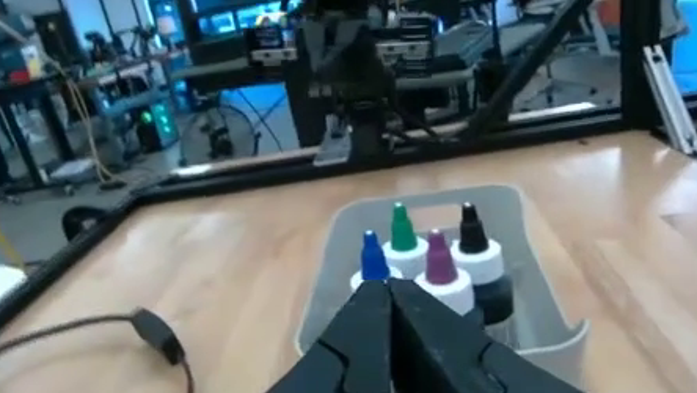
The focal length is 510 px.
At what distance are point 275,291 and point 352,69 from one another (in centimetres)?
21.4

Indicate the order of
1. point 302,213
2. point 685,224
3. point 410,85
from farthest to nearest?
point 410,85 → point 302,213 → point 685,224

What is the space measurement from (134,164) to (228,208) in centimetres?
377.0

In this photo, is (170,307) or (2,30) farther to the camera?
(2,30)

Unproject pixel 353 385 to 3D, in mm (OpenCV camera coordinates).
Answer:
(1, 23, 62)

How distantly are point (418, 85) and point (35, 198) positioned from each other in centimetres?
388.8

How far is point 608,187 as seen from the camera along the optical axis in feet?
1.767

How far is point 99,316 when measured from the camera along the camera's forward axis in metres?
0.448

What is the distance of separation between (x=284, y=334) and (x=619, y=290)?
25.5 centimetres

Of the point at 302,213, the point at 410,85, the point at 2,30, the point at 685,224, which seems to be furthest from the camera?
the point at 2,30

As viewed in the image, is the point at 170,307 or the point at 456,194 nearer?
the point at 456,194

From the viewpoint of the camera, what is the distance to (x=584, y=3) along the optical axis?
0.643 metres

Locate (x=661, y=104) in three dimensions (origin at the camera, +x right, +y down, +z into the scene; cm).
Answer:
(37.7, -11.1, 62.0)

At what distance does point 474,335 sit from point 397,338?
1.7 centimetres

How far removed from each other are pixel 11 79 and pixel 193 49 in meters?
3.265

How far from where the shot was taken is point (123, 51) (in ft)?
15.090

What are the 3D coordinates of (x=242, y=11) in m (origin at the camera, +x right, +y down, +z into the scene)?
(-0.277, -0.479, 1.318)

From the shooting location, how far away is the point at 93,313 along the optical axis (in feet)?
1.609

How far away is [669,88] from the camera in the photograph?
0.616 metres

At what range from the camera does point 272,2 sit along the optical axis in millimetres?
1412

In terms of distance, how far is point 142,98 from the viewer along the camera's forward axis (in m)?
4.291

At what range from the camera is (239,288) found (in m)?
0.484
